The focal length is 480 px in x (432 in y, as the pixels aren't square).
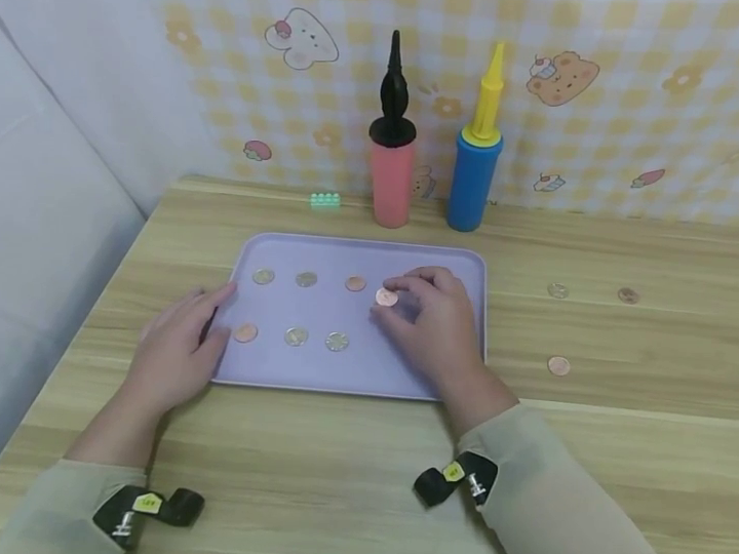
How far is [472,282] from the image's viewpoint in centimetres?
57.5

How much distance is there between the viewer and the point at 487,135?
503mm

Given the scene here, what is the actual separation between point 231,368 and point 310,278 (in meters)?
0.144

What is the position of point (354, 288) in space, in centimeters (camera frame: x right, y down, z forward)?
(-1.8, 1.5, 58.8)

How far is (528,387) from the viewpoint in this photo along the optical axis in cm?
49.9

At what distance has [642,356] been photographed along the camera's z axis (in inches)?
20.43

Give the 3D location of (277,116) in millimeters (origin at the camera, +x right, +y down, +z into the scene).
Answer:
(-109, -214, 580)

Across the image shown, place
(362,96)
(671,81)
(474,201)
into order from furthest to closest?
(474,201), (362,96), (671,81)

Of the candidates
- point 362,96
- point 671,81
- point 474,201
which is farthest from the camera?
point 474,201

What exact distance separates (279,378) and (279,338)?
5.0cm

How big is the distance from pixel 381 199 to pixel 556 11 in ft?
0.989

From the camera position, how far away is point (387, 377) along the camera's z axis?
20.52 inches

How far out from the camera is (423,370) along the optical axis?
48.0cm

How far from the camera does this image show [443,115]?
20.91 inches

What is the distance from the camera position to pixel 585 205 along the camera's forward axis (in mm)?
634

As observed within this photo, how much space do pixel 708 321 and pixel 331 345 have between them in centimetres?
45.4

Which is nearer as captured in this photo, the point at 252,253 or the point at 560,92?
the point at 560,92

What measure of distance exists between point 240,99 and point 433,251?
30.6 cm

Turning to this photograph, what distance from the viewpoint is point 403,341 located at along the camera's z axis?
494 mm

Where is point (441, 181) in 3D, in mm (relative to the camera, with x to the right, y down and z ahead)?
(97, -142, 632)

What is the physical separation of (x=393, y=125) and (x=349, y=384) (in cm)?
31.1

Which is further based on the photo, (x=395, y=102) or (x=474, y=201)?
(x=474, y=201)
